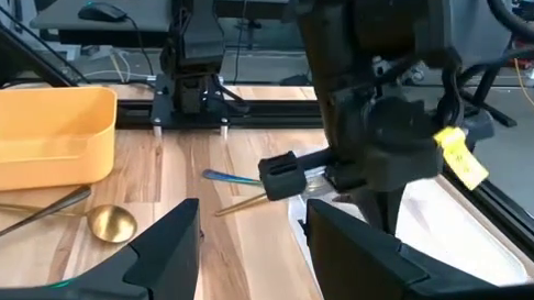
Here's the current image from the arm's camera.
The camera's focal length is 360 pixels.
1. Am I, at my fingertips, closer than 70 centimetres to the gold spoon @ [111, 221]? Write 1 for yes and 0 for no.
1
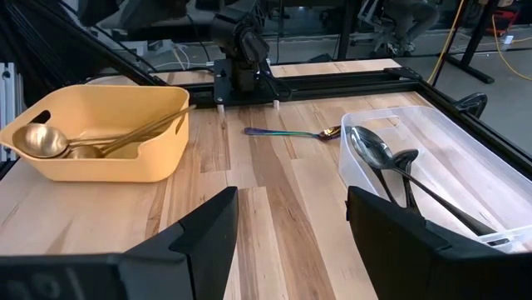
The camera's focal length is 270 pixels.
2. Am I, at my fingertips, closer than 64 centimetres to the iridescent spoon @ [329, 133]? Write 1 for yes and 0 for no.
1
